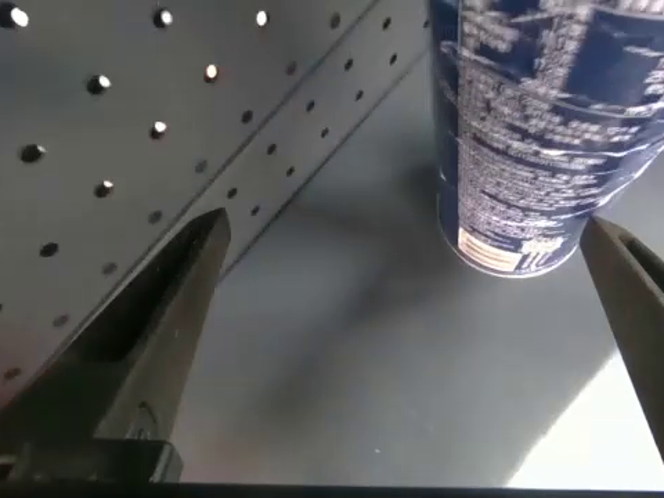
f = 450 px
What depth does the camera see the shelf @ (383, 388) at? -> 19.3 cm.
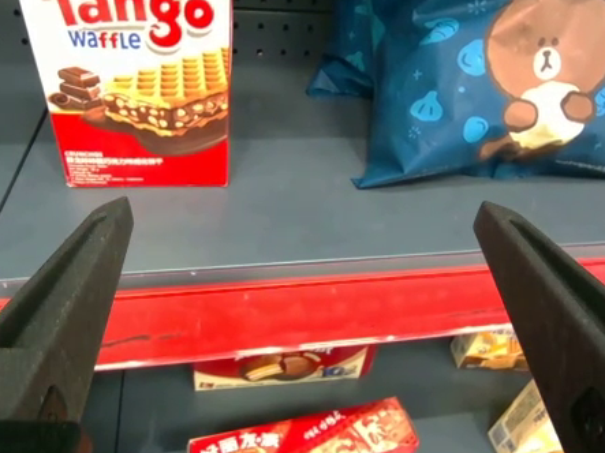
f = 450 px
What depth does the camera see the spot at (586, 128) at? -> 28.1 cm.
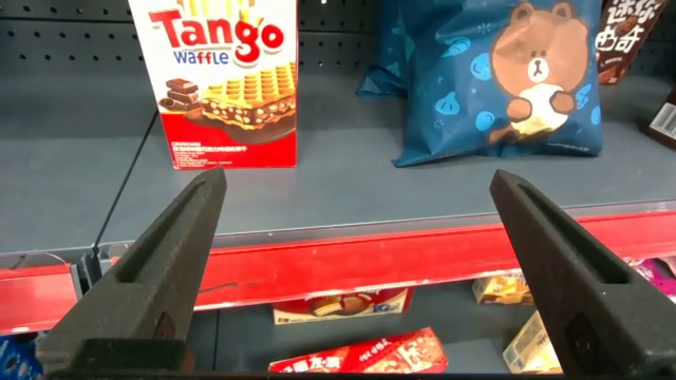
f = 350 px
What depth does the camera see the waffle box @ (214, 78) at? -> 22.8 cm.
